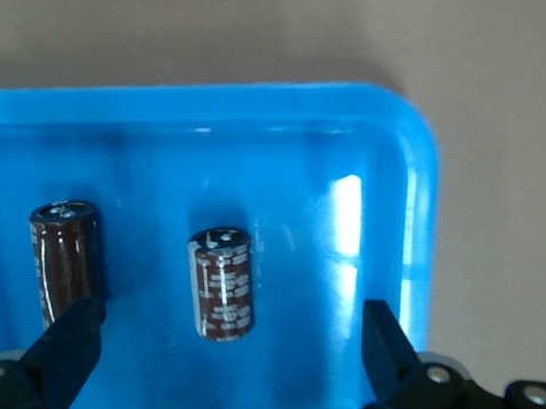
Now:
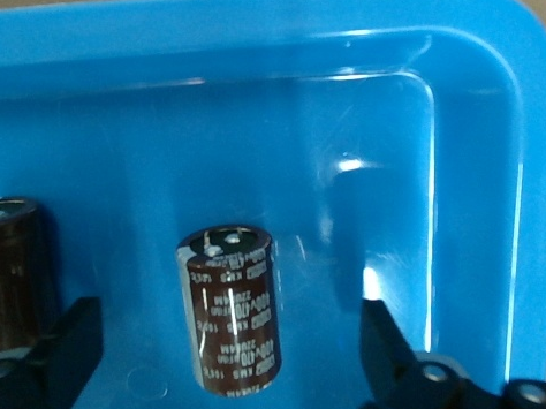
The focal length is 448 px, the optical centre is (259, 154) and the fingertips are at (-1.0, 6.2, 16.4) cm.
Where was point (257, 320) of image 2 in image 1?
[239, 292]
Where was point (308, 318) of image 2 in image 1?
[275, 293]
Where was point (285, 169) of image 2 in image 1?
[263, 191]
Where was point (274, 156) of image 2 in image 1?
[257, 182]
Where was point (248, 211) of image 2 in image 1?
[237, 218]
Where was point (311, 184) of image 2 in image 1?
[281, 202]
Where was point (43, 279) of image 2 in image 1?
[94, 257]
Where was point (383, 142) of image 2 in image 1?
[331, 177]
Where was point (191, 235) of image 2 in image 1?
[198, 233]
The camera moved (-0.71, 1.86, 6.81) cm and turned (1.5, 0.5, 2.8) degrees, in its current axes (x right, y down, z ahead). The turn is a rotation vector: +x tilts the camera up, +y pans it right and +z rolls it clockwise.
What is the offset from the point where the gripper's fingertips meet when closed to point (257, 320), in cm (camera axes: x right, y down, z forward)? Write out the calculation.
In image 1: (239, 292)
Lens distortion: small
Corrected for the turn = (239, 292) rotated by (-1.5, -0.5, -2.8) degrees = (242, 306)
Parallax in x = 242 - 257 = -15 px
Pixels from centre = 242 - 259 = -17 px
Depth = (focal length * move right - pixels from centre * move ahead) / parallax = (448 * (-0.71) - (-17) * 6.81) / (-15) = (-318.08 - (-115.77)) / (-15) = -202.31 / (-15) = 13.5 cm
Right of the camera = (x - centre x) * depth / focal length = (257 - 259) * 13.5 / 448 = -0.1 cm
Down from the camera = (y - centre y) * depth / focal length = (320 - 154) * 13.5 / 448 = 5.0 cm
From the fingertips = (right, down, depth) - fingertips = (-0.1, 5.0, 13.5) - (-1.0, 6.2, 16.4) = (0.9, -1.2, -2.9) cm
If I closed now, would that point be between the fingertips? maybe
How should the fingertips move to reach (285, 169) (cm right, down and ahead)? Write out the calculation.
In image 1: (263, 191)
Lens distortion: small
Corrected for the turn = (263, 191) rotated by (-1.5, -0.5, -2.8) degrees = (261, 203)
Parallax in y = 203 - 169 = 34 px
Pixels from centre = 203 - 154 = 49 px
Depth = (focal length * move down - pixels from centre * move ahead) / parallax = (448 * 1.86 - 49 * 6.81) / 34 = (833.28 - 333.69) / 34 = 499.59 / 34 = 14.7 cm
Right of the camera = (x - centre x) * depth / focal length = (285 - 259) * 14.7 / 448 = 0.9 cm
Down from the camera = (y - centre y) * depth / focal length = (169 - 154) * 14.7 / 448 = 0.5 cm
From the fingertips = (right, down, depth) - fingertips = (0.9, 0.5, 14.7) - (-1.0, 6.2, 16.4) = (1.9, -5.7, -1.7) cm
If I closed now, would that point be between the fingertips? no
